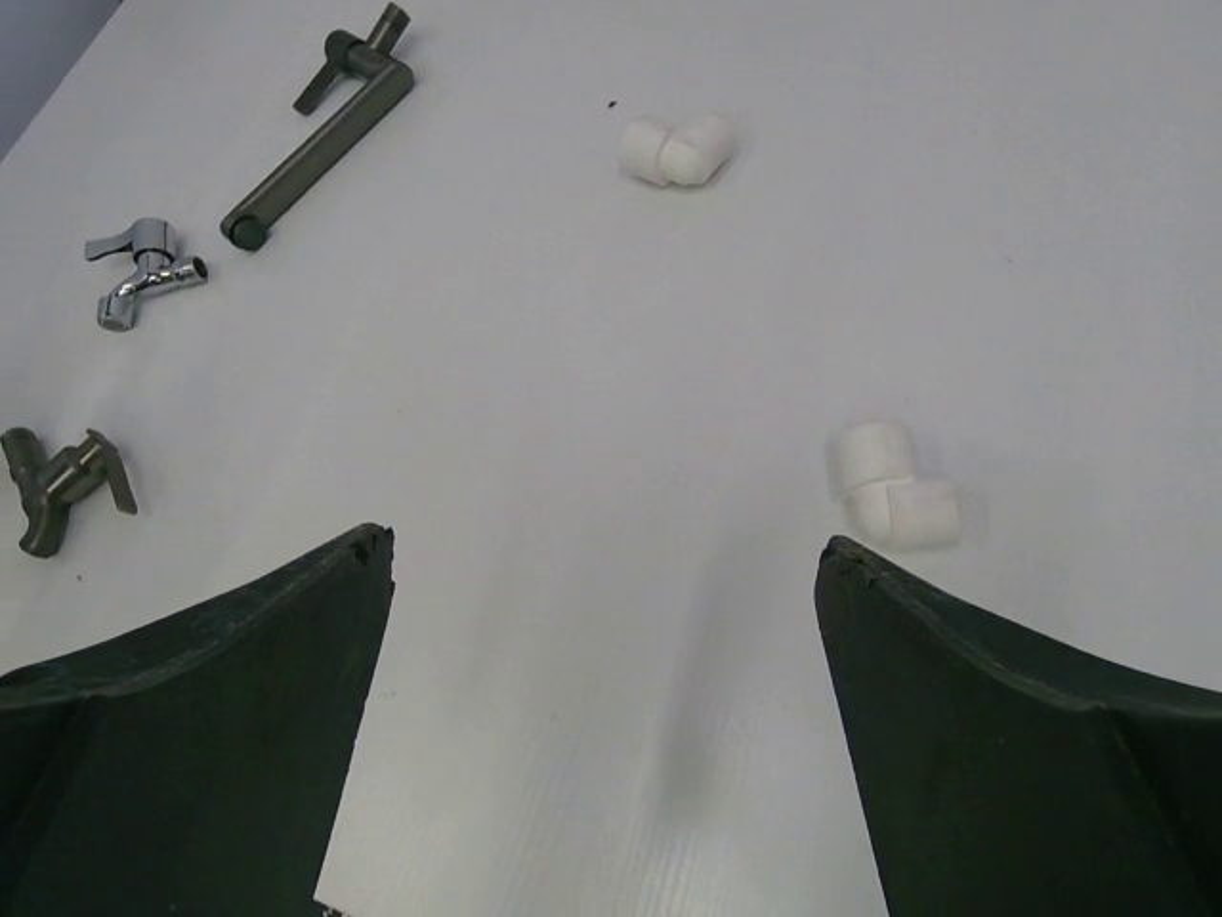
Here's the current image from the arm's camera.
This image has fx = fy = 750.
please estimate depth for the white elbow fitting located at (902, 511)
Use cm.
That's 33.7 cm.
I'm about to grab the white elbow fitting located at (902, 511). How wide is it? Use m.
Looks like 0.042 m.
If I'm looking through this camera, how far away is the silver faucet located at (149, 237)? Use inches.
Roughly 21.6 in.
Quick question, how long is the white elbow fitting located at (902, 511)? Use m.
I'd put the white elbow fitting located at (902, 511) at 0.060 m.
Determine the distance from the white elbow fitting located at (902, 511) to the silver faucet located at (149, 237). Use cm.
Roughly 55.3 cm in a straight line.
